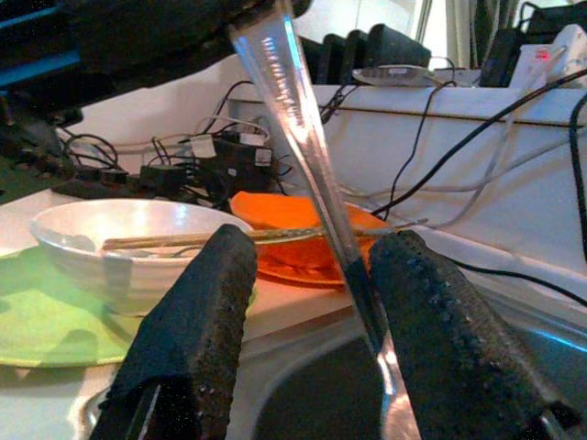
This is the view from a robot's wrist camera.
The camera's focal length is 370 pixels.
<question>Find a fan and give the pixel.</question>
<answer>I can't answer that: there isn't a fan in the photo.</answer>
<question>Any slim metal utensil in view?</question>
<answer>yes</answer>
